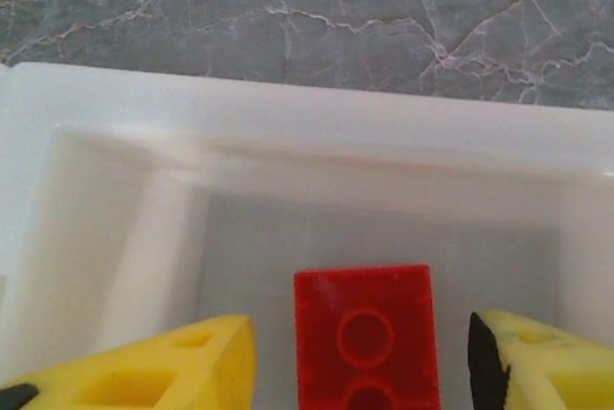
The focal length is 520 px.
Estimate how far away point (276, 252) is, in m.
0.15
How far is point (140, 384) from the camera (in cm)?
7.2
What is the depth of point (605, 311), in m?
0.10
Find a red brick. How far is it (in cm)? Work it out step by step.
Pixel: (368, 364)
Endpoints: (297, 367), (437, 362)
Size in pixels = √((437 - 297)² + (367 - 362)²) = 140 px
Actual size ≈ 2.7 cm
Depth = focal length × actual size / size in pixels = 520 × 2.7 / 140 = 10.0 cm
